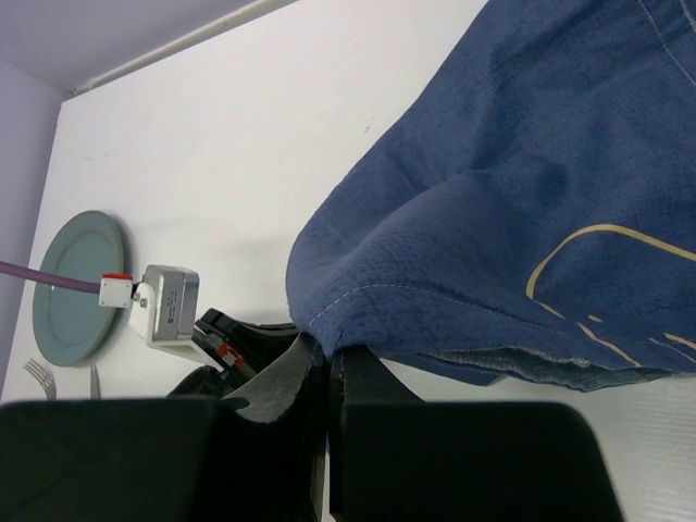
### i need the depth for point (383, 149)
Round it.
14 in

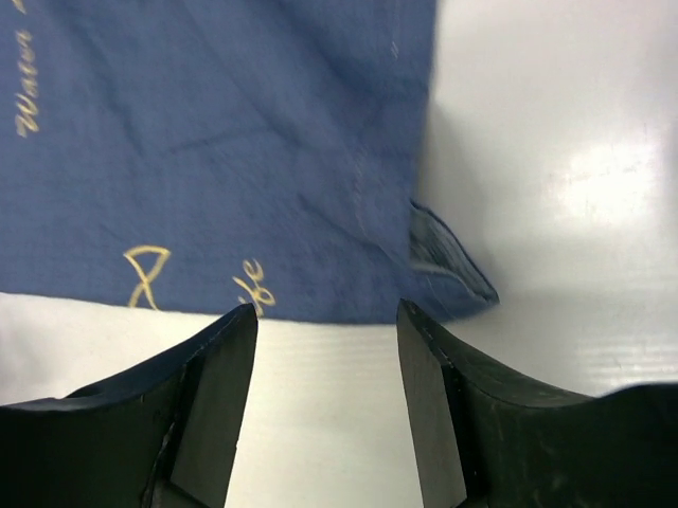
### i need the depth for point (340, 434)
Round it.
9 in

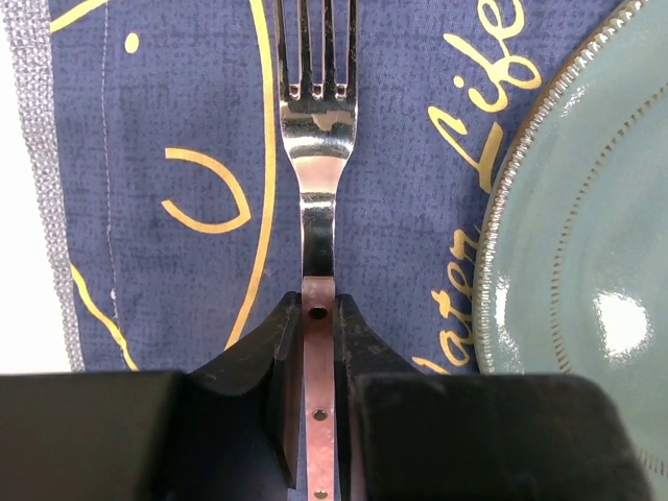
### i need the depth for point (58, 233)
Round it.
7 in

